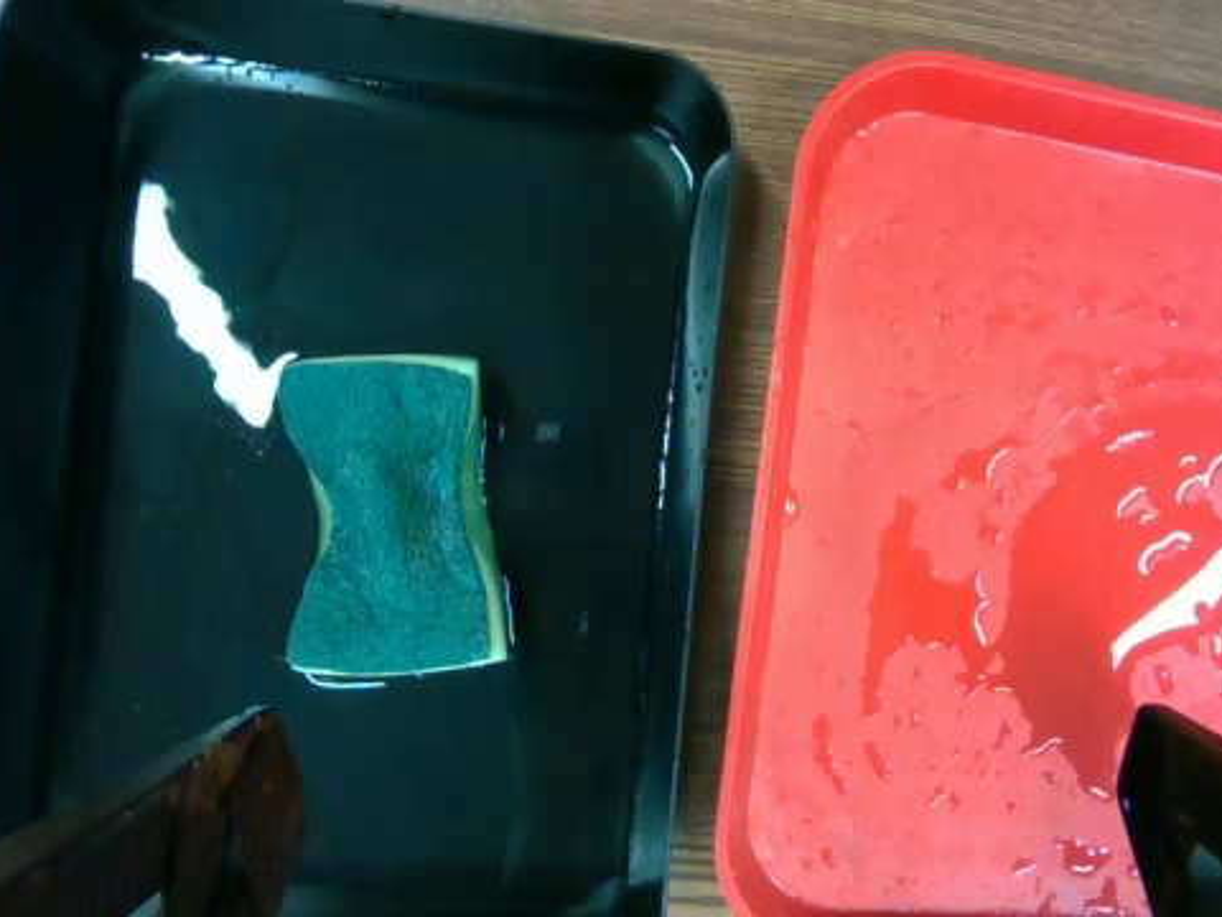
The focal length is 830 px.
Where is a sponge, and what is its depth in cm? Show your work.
Position in the image: (400, 610)
Edge pixels: (387, 358), (399, 674)
Apparent size = sqrt((399 - 387)^2 + (674 - 358)^2) = 316 px
Actual size ≈ 8.6 cm
Distance from the camera = focal length * actual size / apparent size = 830 * 8.6 / 316 = 22.6 cm
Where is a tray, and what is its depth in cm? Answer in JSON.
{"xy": [446, 179], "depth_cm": 25.4}
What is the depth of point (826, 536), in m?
0.274
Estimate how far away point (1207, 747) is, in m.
0.079
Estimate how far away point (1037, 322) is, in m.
0.286
